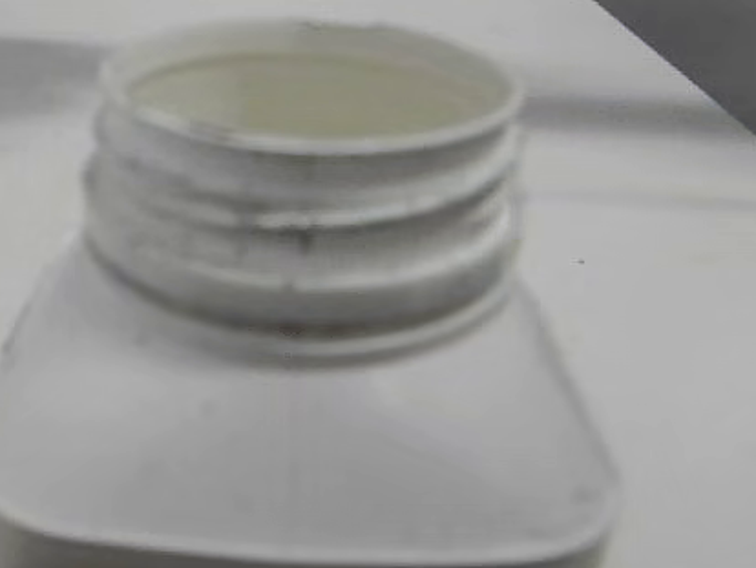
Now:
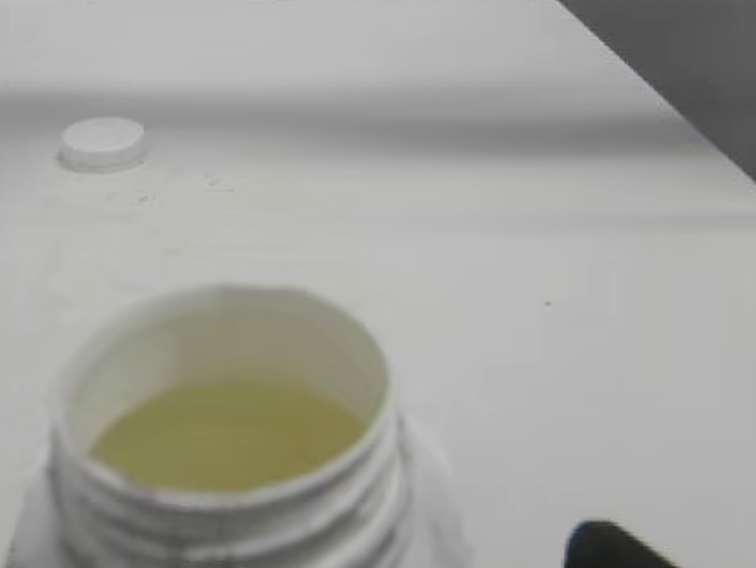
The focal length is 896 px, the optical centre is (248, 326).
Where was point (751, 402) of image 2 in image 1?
out of view
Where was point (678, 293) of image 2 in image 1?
[720, 262]
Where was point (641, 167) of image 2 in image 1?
[680, 147]
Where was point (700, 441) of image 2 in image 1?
[746, 399]
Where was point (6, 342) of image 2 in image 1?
[10, 260]
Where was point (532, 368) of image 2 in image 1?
[566, 320]
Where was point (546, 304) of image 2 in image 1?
[582, 263]
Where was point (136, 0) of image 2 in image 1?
out of view
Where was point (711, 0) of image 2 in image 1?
[746, 12]
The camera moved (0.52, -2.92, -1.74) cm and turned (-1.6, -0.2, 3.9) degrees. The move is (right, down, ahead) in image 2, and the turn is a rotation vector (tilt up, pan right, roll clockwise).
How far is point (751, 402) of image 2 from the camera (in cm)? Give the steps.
Match in image 1: out of view, so can't triangulate
Depth by eye ≈ 27.3 cm
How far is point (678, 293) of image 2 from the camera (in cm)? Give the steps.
Match in image 1: (720, 262)
Lens distortion: small
With the camera's turn undone = (720, 262) rotated by (1.6, 0.2, -3.9) degrees = (719, 204)
Parallax in y = 204 - 293 = -89 px
Pixels from centre = 204 - 326 = -122 px
Depth = (focal length × move down - pixels from centre × move ahead) / parallax = (896 × (-2.92) - (-122) × (-1.74)) / (-89) = (-2616.32 - 212.28) / (-89) = -2828.6 / (-89) = 31.8 cm
